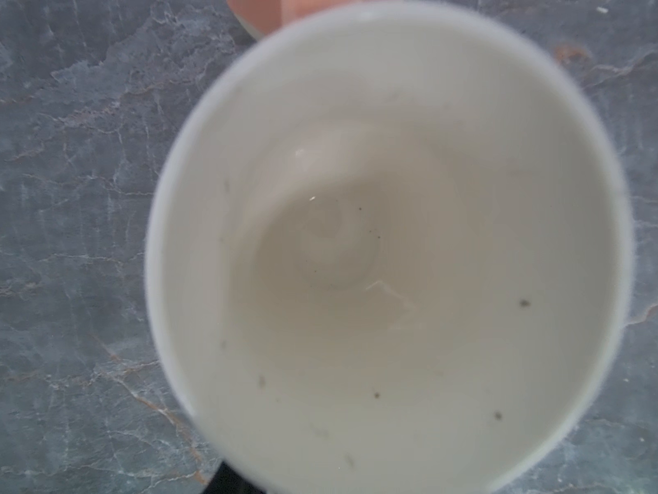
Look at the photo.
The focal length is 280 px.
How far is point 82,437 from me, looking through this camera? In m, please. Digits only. 0.147
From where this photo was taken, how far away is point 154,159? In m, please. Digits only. 0.141
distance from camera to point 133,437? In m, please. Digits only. 0.149
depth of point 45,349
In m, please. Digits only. 0.143
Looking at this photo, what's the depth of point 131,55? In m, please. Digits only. 0.137
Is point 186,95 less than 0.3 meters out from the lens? yes
